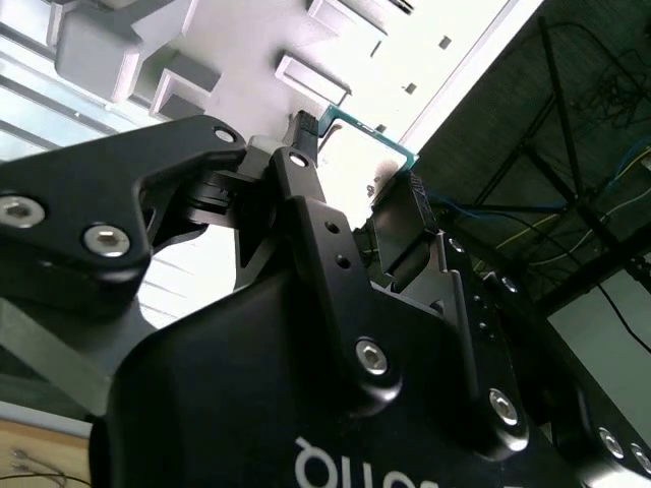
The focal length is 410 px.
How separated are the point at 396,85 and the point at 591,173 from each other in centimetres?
130.5

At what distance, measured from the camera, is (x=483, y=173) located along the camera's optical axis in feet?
4.270

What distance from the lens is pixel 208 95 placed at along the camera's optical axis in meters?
0.274

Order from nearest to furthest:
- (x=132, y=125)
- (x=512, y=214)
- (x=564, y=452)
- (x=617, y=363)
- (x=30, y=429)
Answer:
1. (x=564, y=452)
2. (x=132, y=125)
3. (x=30, y=429)
4. (x=617, y=363)
5. (x=512, y=214)

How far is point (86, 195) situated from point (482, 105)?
1270mm

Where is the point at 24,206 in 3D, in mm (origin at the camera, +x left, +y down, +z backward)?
(46, -6, -62)

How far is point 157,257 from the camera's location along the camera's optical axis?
426 mm

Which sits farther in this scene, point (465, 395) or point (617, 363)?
point (617, 363)

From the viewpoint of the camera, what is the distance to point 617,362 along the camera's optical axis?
1.156 meters

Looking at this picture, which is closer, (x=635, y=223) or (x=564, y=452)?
(x=564, y=452)

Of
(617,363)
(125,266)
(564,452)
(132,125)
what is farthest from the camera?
(617,363)

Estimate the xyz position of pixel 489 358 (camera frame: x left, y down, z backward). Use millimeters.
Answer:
(-35, 24, -84)

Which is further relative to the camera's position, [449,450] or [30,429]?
[30,429]

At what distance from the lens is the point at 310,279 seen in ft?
0.258

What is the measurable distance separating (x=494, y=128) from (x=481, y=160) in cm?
10.5

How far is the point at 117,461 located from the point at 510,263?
5.396 feet

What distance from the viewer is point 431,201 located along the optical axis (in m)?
1.367

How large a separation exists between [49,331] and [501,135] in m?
1.347

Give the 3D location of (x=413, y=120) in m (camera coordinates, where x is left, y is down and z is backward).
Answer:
(-0.075, -0.102, -0.336)

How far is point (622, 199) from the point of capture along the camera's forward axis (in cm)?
138.4

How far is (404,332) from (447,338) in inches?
0.50

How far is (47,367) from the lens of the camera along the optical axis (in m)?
0.063

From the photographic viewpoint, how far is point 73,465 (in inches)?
39.10
